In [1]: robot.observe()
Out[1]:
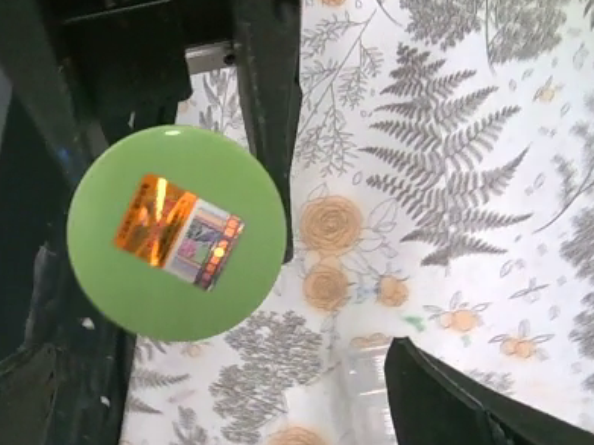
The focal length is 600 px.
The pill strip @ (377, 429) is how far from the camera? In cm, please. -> 33.9
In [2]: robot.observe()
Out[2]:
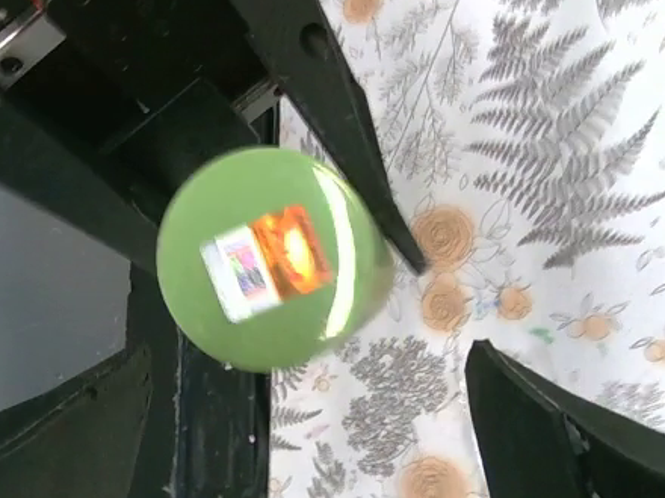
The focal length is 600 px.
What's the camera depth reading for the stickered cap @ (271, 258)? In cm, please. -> 13.1
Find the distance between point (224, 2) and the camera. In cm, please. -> 16.7
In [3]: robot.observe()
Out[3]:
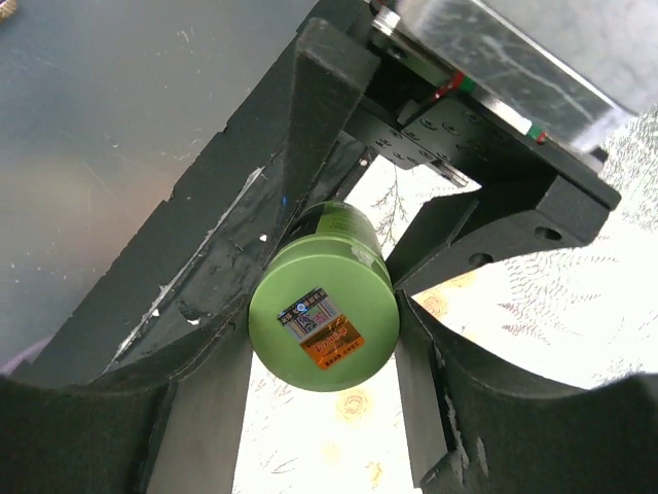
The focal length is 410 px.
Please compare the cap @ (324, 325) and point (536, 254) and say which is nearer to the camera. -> cap @ (324, 325)
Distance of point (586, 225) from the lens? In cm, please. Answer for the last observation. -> 11.5
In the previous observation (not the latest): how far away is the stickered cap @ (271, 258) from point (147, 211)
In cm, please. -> 6.0
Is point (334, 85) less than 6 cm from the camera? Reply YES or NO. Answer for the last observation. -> NO.
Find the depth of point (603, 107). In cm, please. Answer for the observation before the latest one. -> 32.9
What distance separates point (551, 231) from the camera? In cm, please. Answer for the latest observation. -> 12.2
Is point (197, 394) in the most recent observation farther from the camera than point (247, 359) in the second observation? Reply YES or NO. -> NO.
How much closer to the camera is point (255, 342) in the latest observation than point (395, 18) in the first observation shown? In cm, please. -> 30.1
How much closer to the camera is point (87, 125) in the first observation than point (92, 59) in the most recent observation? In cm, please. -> 20.5
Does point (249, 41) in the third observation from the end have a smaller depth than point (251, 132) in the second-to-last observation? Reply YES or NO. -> YES.
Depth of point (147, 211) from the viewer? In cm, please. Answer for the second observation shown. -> 17.3
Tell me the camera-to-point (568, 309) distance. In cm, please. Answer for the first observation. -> 35.7
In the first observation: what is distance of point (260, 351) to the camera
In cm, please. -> 36.0
